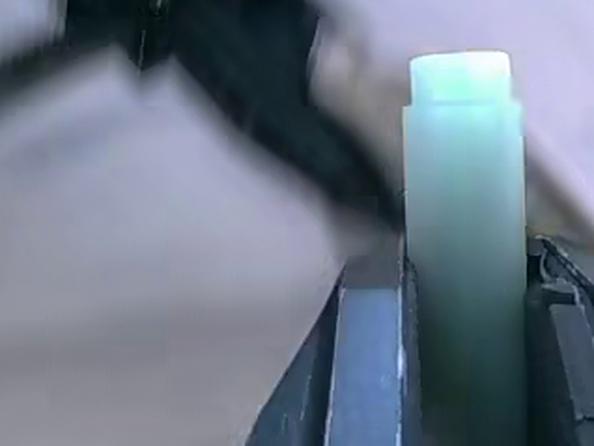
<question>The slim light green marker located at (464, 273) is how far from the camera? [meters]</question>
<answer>It's 0.083 m away.</answer>
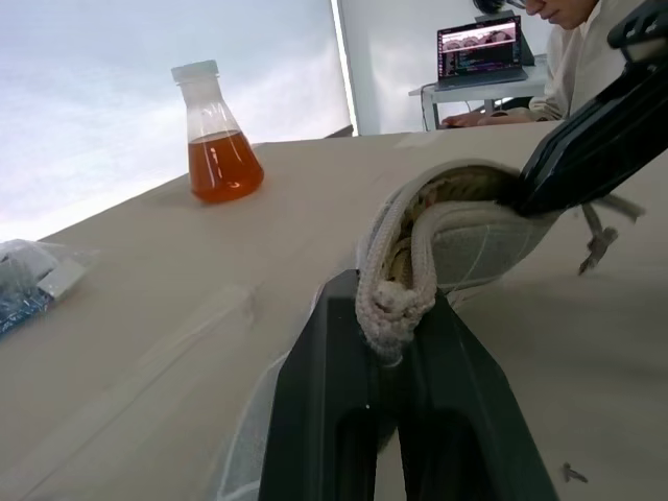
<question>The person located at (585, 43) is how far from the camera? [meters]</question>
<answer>It's 0.879 m away.</answer>
